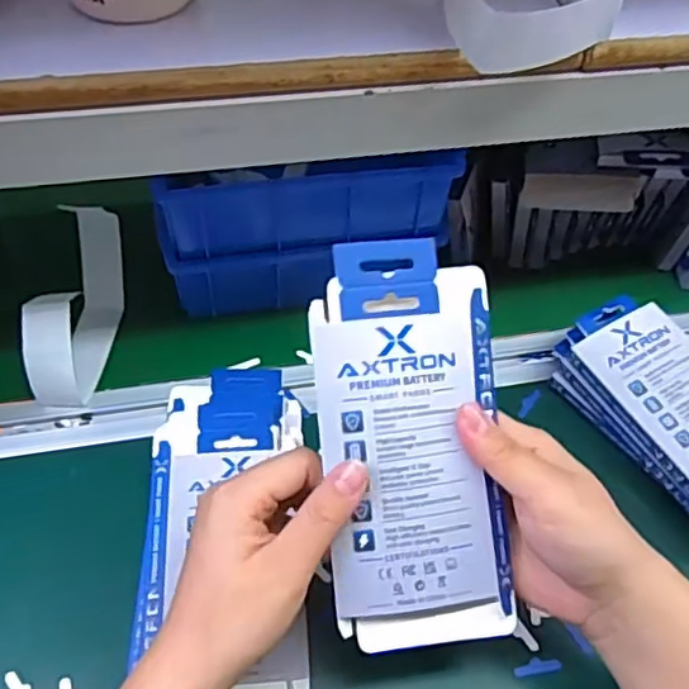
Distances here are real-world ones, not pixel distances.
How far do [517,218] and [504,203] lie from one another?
15 mm

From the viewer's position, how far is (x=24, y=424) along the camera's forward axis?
0.483 m

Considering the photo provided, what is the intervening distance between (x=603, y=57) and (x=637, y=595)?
25.6cm

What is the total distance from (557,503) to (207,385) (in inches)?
10.19

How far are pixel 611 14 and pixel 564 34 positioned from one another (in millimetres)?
28

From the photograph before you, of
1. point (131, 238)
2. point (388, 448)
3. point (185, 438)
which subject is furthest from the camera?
point (131, 238)

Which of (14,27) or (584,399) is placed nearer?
(14,27)

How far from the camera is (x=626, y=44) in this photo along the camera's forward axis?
360mm

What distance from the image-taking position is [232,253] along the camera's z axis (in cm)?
49.2

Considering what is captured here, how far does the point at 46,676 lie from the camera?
1.279 feet

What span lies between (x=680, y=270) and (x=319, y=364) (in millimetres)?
369

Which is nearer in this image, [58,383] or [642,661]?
[642,661]

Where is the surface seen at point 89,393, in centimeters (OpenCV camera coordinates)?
(-17.1, 3.3, 48.9)

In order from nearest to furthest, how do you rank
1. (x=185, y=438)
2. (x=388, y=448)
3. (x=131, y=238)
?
(x=388, y=448) → (x=185, y=438) → (x=131, y=238)

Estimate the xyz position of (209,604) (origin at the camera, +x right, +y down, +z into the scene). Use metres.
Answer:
(-0.058, 0.111, 0.313)

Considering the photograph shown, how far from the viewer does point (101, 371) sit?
0.504 m

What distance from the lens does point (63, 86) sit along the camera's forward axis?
318 millimetres

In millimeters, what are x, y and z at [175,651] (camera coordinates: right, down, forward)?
(-71, 130, 309)

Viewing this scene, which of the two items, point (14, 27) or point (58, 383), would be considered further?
point (58, 383)

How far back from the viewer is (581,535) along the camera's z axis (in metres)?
0.323

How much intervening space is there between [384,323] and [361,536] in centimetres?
9.8

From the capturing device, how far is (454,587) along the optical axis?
34.0cm

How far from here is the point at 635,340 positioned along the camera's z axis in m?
0.486
